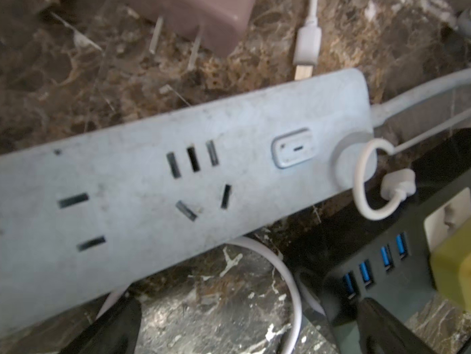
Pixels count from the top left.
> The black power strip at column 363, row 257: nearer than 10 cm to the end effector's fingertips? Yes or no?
Yes
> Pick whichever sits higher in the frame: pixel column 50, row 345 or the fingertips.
The fingertips
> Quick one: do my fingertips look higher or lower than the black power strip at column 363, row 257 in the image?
Lower
